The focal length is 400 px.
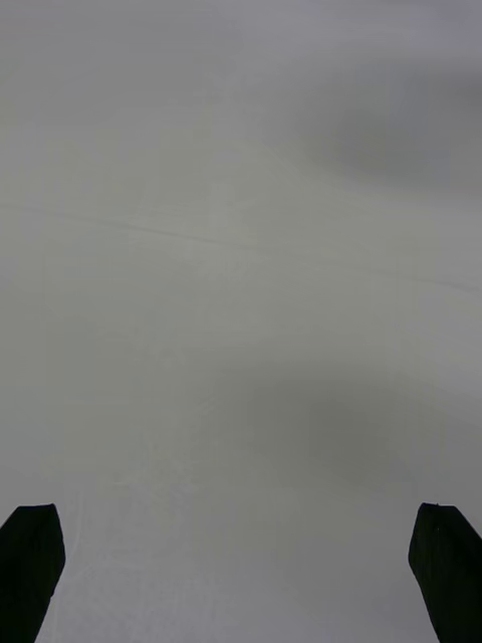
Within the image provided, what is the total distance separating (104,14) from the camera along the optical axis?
18.77 inches

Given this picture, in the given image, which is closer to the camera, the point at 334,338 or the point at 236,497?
the point at 236,497

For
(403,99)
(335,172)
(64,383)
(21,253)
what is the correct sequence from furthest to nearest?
(403,99)
(335,172)
(21,253)
(64,383)

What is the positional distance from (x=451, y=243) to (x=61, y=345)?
0.366 m

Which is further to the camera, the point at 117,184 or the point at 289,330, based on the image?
the point at 117,184

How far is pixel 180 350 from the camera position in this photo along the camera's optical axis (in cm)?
32.8

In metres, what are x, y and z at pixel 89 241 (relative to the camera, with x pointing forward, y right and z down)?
(0.363, -0.138, -0.074)

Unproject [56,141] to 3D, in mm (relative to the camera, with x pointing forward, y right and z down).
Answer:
(404, -189, -188)

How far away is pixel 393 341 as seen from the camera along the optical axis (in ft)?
1.105

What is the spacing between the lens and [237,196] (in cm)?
38.6

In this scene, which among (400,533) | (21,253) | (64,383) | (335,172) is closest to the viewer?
(400,533)

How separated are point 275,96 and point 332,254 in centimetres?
20.6

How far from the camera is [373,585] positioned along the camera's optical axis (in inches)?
10.72

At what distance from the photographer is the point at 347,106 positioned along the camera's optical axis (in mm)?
433

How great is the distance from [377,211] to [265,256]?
12.3cm

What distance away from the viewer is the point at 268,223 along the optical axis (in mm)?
375

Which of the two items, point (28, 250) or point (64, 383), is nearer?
point (64, 383)

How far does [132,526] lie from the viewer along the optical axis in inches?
11.05

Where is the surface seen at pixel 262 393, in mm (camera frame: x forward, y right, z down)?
(318, 19, 58)

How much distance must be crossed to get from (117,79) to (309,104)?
8.52 inches

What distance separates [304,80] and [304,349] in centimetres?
32.0

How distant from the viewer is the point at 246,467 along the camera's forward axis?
29.8 cm

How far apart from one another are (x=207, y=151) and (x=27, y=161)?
0.596ft
